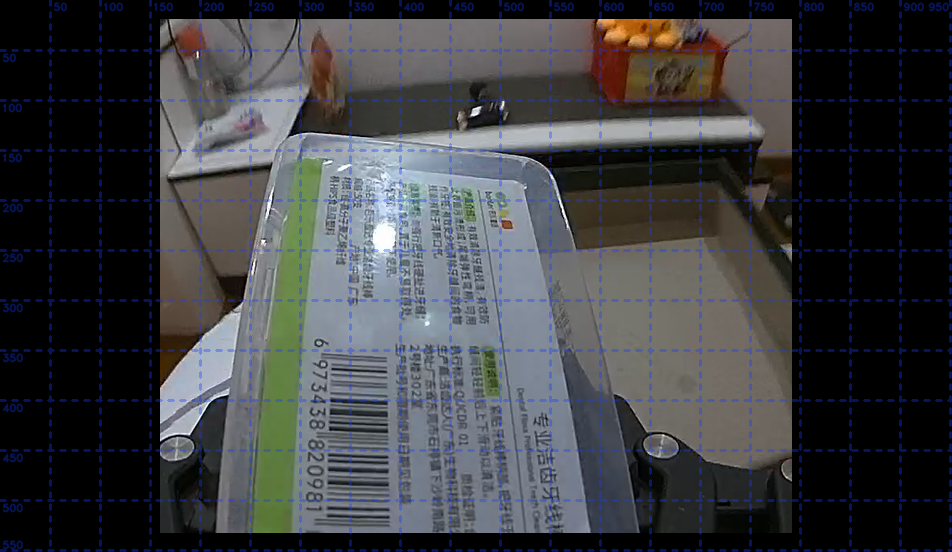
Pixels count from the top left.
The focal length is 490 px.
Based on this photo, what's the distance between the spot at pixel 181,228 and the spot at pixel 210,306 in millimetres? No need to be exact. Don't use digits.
Two hundred forty-six millimetres
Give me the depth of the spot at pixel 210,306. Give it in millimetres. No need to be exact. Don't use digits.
One thousand one hundred ninety millimetres
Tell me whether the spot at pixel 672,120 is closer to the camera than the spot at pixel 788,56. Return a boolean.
True
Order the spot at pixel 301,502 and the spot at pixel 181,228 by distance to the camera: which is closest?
The spot at pixel 301,502
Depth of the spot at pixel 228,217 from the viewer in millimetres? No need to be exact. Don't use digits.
One thousand eighty-nine millimetres
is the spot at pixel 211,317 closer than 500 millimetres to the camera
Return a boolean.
False
